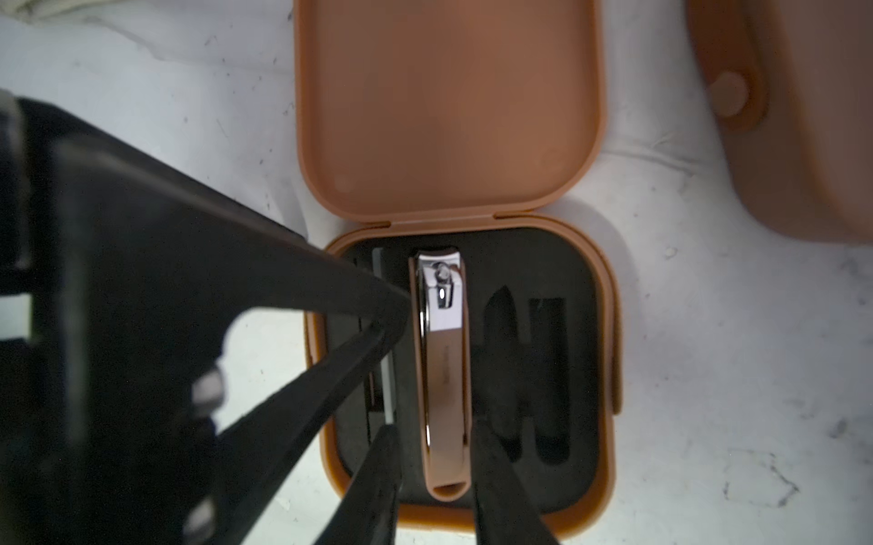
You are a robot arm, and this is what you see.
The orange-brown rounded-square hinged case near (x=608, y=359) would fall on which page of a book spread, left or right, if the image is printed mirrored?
Left
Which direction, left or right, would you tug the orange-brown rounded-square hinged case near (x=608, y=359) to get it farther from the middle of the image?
Right
